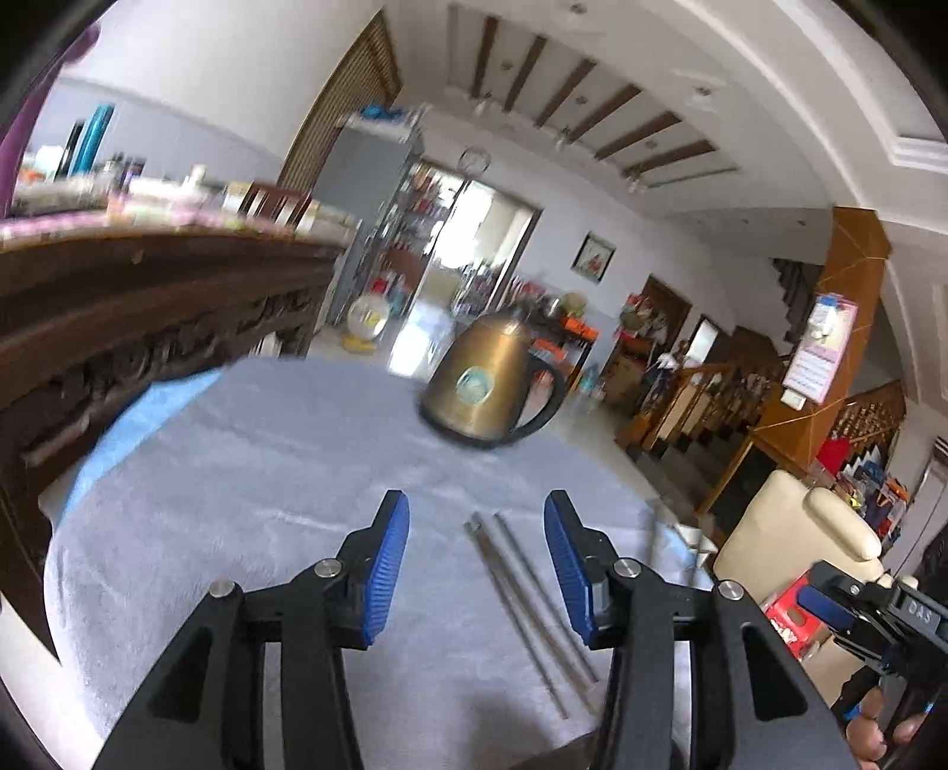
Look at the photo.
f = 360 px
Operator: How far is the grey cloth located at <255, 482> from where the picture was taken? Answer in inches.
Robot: Somewhere near 11.8 in.
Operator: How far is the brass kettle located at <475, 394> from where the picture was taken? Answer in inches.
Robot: Somewhere near 21.8 in.
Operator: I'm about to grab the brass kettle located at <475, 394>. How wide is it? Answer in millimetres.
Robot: Close to 205 mm.
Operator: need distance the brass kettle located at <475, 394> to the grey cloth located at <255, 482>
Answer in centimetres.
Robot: About 34.4 cm.
